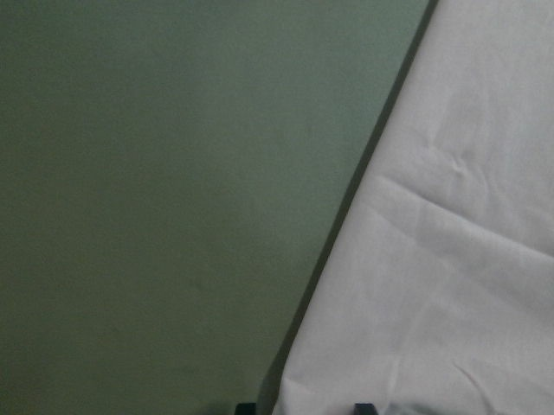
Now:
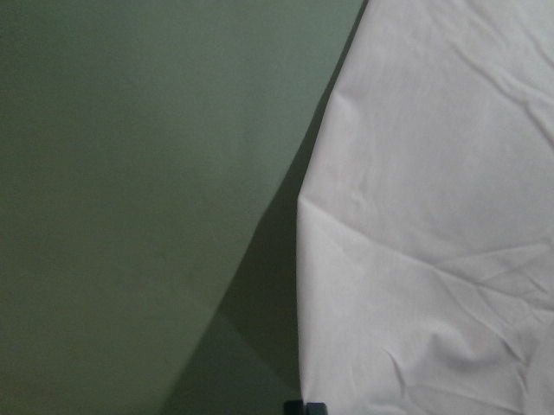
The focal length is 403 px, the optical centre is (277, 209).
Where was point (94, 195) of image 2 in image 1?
[110, 207]
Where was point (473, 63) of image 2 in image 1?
out of view
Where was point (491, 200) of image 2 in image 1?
out of view
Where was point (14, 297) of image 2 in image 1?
[7, 338]
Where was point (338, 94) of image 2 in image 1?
[424, 74]
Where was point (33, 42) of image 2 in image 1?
[38, 13]
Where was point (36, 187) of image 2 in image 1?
[38, 195]
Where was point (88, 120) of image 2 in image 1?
[104, 110]
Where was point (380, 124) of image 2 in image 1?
[480, 113]
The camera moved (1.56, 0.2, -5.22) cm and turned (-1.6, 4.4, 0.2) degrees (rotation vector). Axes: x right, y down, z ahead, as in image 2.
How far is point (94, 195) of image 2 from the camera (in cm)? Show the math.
In image 1: (110, 207)
Lens distortion: small
With the camera's turn undone = (110, 207) rotated by (1.6, -4.4, -0.2) degrees = (72, 196)
Shift in x = 72 - 94 = -22 px
Pixels from centre = 72 - 277 = -205 px
Depth = (focal length * move right - pixels from centre * move ahead) / shift = (403 * 1.56 - (-205) * (-5.22)) / (-22) = (628.68 - 1070.1) / (-22) = -441.42 / (-22) = 20.1 cm
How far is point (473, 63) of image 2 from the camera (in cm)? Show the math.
In image 1: out of view, so can't triangulate
Estimated depth: about 24.4 cm
